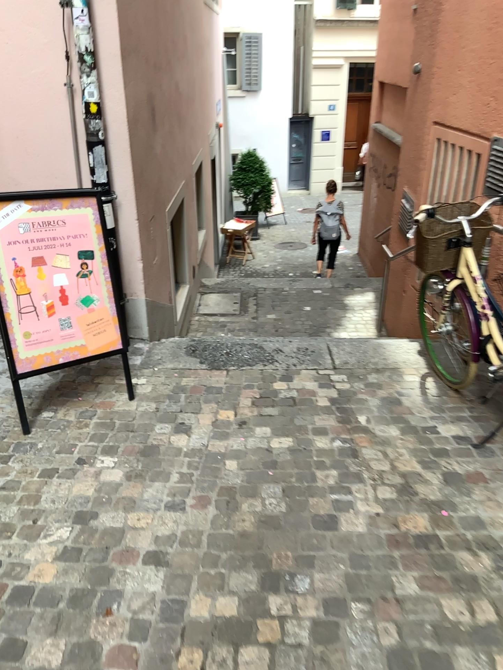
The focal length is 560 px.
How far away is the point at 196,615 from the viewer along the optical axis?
1784 millimetres

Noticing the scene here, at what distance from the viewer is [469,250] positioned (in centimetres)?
278

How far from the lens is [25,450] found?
103 inches

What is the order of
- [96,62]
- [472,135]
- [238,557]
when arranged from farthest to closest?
[472,135]
[96,62]
[238,557]

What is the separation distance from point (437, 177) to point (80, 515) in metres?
3.41

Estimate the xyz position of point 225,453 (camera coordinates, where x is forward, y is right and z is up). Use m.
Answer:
(2.66, -0.12, -0.56)

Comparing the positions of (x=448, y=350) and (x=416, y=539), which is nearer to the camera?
(x=416, y=539)

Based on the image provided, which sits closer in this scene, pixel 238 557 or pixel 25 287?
pixel 238 557

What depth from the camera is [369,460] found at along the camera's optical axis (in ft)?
8.44

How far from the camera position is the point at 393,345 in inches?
153

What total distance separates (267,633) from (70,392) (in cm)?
190

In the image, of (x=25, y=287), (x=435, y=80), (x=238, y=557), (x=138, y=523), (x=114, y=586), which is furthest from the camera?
(x=435, y=80)

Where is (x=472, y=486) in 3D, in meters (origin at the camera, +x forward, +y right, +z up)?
(2.38, 0.93, -0.64)

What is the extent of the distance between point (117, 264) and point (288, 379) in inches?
48.2

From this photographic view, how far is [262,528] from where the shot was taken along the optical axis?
2.16 metres

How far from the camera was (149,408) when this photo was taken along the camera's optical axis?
9.99 ft

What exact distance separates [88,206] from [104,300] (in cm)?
50

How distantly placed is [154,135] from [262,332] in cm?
170

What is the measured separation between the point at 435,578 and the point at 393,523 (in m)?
0.29

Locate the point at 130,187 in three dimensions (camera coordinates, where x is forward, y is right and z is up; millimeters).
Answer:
(3411, -736, 897)

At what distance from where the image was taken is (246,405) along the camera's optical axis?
10.2 ft

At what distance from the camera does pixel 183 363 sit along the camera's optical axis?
363cm

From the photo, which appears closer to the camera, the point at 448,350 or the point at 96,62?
the point at 96,62
